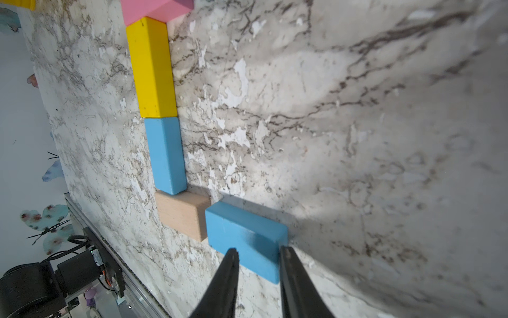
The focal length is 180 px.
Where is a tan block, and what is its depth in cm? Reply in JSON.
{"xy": [182, 208], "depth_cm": 13.9}
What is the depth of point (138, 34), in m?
0.12
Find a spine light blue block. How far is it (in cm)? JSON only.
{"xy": [163, 128], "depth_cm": 13.2}
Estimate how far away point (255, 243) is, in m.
0.10
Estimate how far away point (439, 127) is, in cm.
6.1
